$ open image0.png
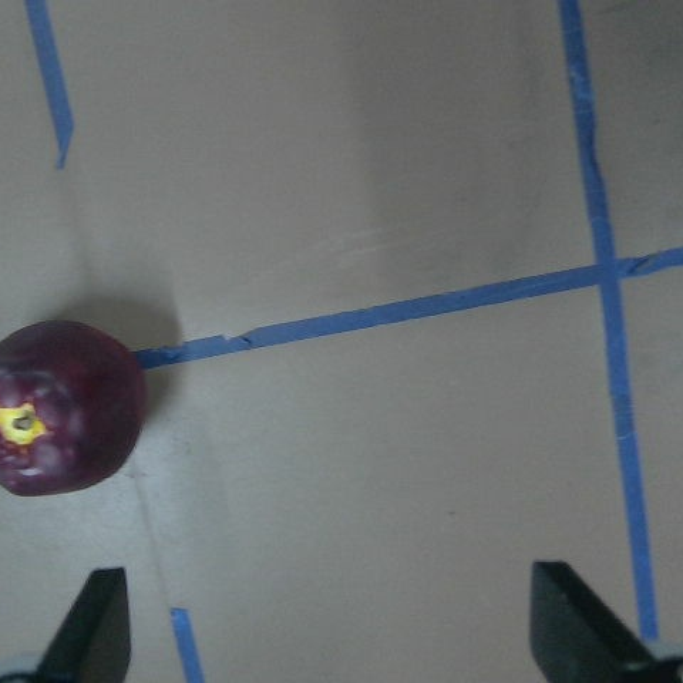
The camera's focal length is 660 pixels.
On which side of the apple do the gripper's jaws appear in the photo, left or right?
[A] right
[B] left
[A]
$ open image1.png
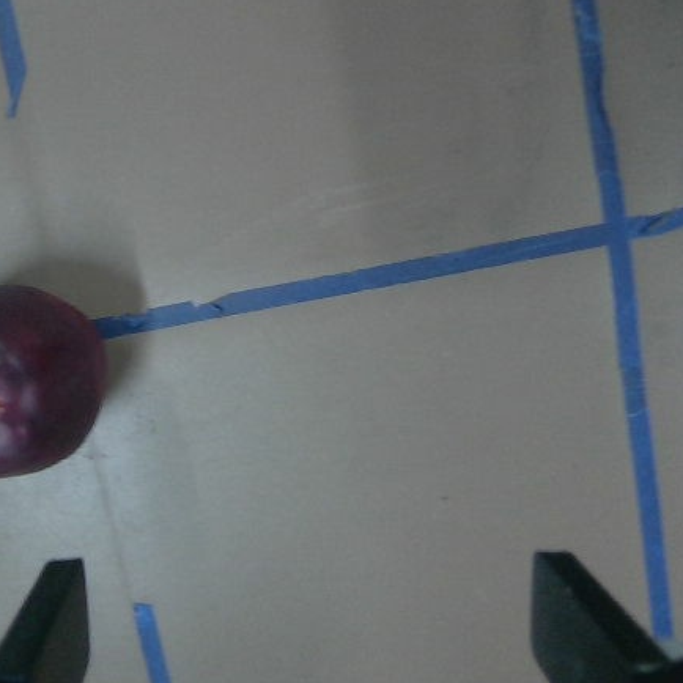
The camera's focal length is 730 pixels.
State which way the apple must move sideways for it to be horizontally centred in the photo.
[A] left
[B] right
[B]
